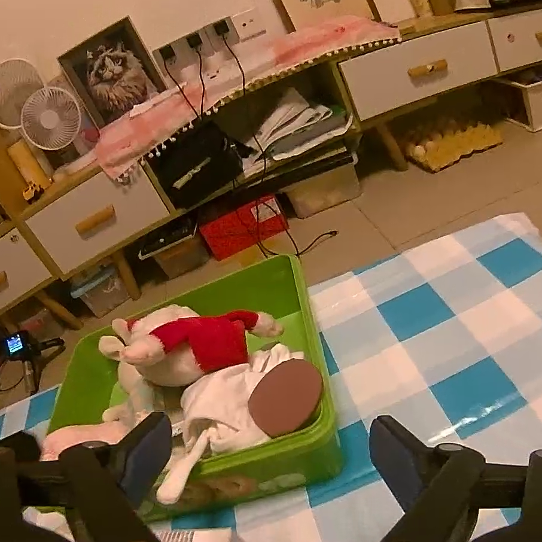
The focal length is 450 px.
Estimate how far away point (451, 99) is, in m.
1.221
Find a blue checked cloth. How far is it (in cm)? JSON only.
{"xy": [473, 337], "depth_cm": 32.4}
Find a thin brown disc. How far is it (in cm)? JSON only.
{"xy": [283, 401], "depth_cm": 26.8}
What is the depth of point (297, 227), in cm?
119.2
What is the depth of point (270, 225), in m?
1.183
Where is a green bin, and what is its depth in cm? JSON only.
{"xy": [307, 456], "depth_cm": 26.4}
